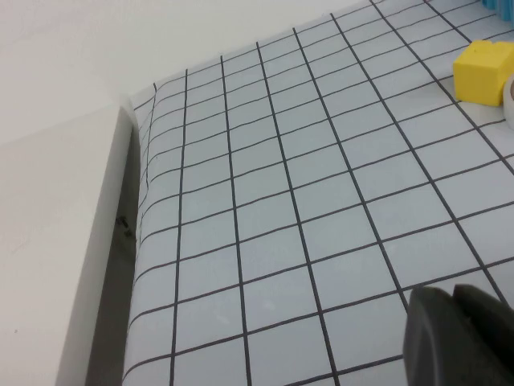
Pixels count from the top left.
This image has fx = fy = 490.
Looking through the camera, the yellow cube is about 35.5 centimeters away.
